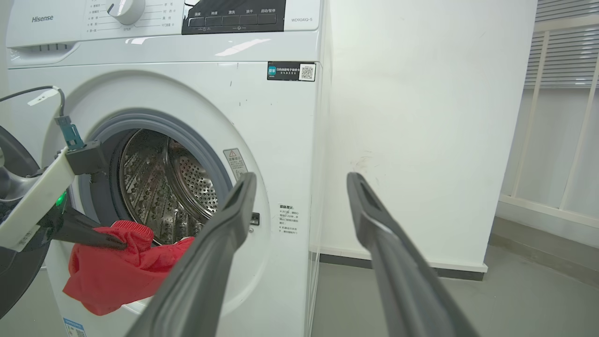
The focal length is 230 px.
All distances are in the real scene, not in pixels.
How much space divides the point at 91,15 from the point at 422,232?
1.17 metres

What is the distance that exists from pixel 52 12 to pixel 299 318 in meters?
0.69

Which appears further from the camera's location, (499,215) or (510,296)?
(499,215)

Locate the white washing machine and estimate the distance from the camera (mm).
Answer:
(262, 117), 334 mm

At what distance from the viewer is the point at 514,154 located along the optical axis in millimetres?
1209

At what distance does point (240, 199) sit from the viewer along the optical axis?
93mm

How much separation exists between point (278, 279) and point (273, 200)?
0.14 meters

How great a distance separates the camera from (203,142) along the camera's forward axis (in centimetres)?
37.8

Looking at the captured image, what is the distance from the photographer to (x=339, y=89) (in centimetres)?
90.6

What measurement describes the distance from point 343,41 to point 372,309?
38.49 inches

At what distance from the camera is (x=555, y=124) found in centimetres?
111.9

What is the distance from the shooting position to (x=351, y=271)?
3.261ft

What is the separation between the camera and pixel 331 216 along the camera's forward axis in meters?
1.02

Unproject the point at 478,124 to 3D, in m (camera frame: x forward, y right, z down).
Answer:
(0.842, 0.673, -0.155)

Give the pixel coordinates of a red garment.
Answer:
(112, 275)

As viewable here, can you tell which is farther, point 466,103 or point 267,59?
point 466,103

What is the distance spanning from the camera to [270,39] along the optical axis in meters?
0.31

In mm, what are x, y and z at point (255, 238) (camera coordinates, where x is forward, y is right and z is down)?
(400, -74, 127)

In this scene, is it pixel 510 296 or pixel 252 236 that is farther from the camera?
pixel 510 296
